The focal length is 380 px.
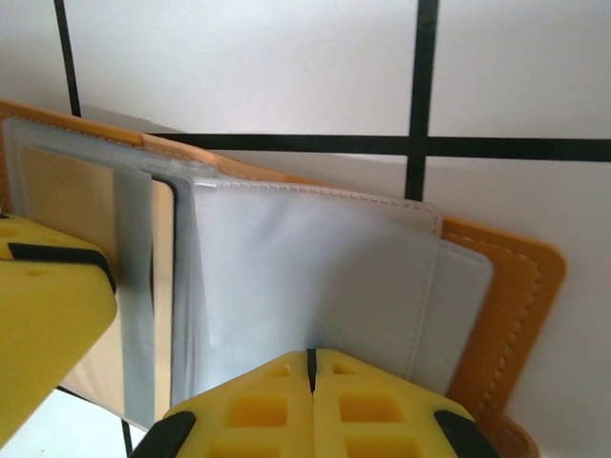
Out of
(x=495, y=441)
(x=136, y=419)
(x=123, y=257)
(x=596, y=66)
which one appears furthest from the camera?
(x=136, y=419)

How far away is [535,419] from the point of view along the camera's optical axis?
0.08 m

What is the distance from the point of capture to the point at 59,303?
3.26 inches

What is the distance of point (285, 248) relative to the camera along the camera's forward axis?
3.49 inches

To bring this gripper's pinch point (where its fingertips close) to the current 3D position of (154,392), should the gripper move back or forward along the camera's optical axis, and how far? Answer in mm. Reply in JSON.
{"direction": "forward", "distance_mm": 25}

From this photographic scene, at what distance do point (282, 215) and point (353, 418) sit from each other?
45 millimetres

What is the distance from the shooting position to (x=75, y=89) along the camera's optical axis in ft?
0.36

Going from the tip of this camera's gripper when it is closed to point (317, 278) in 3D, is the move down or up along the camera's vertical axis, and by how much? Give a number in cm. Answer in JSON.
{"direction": "up", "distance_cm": 2.4}

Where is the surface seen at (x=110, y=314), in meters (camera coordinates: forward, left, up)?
(0.096, 0.050, -0.021)

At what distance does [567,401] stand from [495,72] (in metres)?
0.07

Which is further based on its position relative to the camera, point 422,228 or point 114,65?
point 114,65

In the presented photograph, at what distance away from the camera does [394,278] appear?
3.25 inches

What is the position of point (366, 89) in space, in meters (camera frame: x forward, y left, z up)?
(0.079, -0.013, 0.030)

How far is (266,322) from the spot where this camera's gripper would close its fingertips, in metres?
0.02

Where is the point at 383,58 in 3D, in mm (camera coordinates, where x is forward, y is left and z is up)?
(76, -16, 35)

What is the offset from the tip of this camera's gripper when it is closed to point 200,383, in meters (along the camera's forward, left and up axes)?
(0.016, 0.033, -0.009)

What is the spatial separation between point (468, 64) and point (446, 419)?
6.3 centimetres

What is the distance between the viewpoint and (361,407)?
0.07 metres

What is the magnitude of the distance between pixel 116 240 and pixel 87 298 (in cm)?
2.2

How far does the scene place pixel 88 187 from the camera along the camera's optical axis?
0.11m

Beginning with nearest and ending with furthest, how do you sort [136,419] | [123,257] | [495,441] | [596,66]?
[596,66], [495,441], [123,257], [136,419]

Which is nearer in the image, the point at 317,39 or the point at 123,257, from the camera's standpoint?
the point at 317,39

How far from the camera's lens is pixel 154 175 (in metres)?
0.10

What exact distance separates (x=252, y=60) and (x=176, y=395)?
0.10m

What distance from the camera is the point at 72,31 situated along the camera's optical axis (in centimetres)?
10.5

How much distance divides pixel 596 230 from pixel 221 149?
0.271 feet

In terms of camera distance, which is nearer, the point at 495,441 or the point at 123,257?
the point at 495,441
